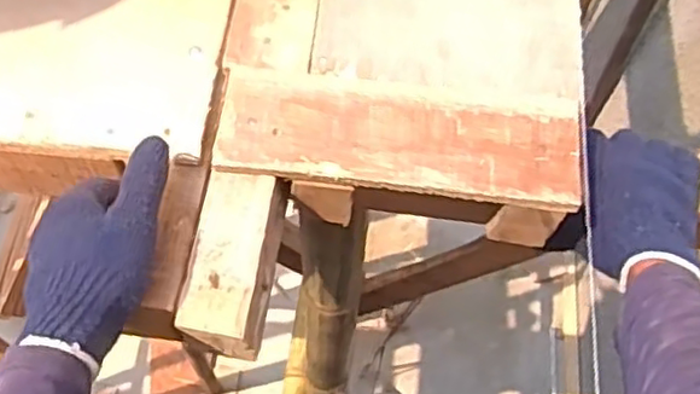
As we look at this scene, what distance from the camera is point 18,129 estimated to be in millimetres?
523

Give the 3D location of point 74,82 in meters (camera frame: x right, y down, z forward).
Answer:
(-0.201, -0.083, 0.545)

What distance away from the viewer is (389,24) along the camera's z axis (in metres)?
0.585

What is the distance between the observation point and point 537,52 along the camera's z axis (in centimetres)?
57.4

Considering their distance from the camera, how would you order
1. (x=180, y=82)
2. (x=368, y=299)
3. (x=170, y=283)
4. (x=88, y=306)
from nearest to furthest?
(x=88, y=306) → (x=170, y=283) → (x=180, y=82) → (x=368, y=299)

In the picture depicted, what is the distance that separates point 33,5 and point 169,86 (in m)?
0.132

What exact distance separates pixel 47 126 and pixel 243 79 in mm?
141

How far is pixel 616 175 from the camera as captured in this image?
22.71 inches

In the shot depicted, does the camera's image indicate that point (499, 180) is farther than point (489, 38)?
No

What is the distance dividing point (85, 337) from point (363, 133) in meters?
0.231

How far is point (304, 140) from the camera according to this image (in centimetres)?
52.7

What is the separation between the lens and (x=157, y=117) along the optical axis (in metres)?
0.533

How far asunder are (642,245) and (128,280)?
1.156 ft

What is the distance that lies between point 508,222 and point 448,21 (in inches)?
6.50

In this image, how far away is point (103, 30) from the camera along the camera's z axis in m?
0.568

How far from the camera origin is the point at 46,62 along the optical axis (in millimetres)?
551

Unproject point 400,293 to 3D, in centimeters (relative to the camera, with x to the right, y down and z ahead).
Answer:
(6.7, 12.8, 99.7)

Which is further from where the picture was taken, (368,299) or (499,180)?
(368,299)

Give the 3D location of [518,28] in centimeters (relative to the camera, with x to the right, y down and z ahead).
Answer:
(13.2, -13.2, 58.6)

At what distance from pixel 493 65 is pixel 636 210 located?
0.498 ft

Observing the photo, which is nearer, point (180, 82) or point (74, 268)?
point (74, 268)

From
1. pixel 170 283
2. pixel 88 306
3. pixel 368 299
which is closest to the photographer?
pixel 88 306

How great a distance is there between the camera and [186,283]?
489 millimetres
